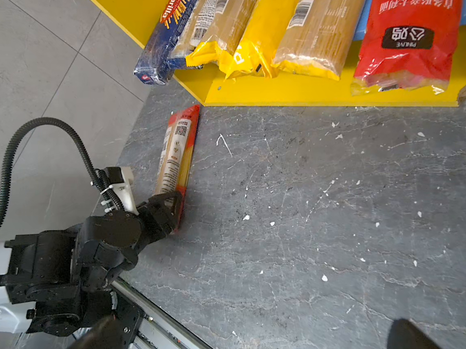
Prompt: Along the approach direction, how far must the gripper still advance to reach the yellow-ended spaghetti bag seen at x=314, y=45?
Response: 0.27 meters

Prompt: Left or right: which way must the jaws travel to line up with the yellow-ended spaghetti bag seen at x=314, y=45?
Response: right

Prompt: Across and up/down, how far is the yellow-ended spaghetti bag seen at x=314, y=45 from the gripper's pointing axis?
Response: 0.07 meters to the right / 0.07 meters up

